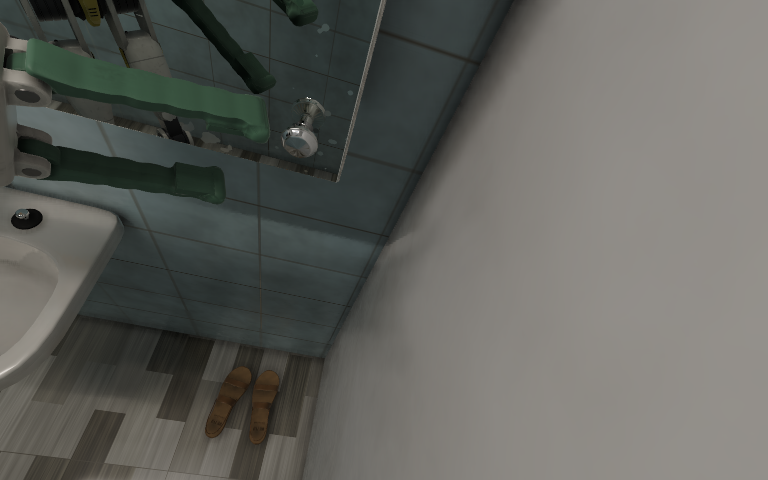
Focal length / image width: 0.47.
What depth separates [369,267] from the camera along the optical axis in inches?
35.19

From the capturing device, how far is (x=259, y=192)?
2.290 ft

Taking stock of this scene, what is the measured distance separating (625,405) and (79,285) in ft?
2.857

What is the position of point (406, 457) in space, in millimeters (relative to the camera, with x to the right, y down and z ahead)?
(23, 225, 386)

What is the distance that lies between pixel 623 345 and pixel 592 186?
0.286ft

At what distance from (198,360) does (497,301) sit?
4.914 ft

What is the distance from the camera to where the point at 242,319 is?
129.1 centimetres

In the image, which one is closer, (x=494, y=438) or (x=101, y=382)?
(x=494, y=438)

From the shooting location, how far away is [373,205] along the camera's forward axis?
696 millimetres

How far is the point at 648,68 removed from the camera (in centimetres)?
18.6

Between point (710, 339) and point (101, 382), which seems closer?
point (710, 339)

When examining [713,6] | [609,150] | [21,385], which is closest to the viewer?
[713,6]

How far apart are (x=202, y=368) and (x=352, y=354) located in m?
0.876

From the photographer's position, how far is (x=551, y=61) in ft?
0.926

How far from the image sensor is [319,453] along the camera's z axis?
3.463 ft

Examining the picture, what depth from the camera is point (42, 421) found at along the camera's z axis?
124.7cm

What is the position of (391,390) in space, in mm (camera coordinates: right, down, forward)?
(10, 200, 497)

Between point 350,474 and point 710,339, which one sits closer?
point 710,339

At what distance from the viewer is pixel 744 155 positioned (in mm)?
132

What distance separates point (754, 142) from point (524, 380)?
6.21 inches

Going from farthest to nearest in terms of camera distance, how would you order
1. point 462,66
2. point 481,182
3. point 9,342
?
point 9,342
point 462,66
point 481,182

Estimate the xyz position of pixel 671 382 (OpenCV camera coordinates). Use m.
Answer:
(0.107, 0.053, 0.139)

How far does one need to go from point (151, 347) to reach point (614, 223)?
1.670 m
